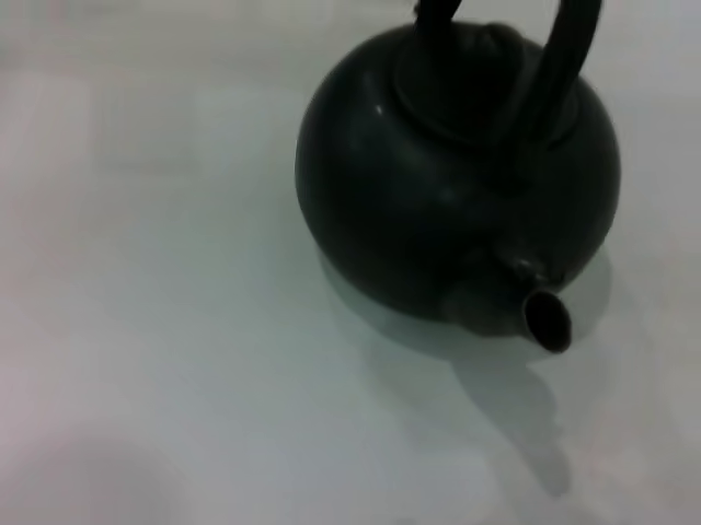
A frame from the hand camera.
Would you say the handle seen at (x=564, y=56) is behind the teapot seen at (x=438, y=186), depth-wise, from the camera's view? No.
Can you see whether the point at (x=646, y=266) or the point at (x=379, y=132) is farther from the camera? the point at (x=646, y=266)
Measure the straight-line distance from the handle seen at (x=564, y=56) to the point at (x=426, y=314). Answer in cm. 10.6 cm or so.
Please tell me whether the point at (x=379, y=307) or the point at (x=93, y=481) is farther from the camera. The more distant is the point at (x=379, y=307).
